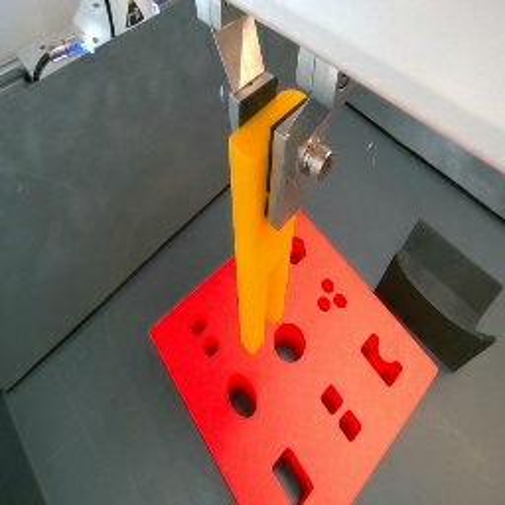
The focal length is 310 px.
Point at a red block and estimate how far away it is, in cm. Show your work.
Pixel: (298, 387)
Edge pixels: (209, 450), (381, 302)
Span in the image = sqrt((381 - 209)^2 + (450 - 302)^2) = 227 px
True span: about 22.9 cm
Depth = focal length * true span / span in the image = 310 * 22.9 / 227 = 31.3 cm
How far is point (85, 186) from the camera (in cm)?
37.8
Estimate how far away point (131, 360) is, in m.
0.385
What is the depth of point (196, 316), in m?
0.363
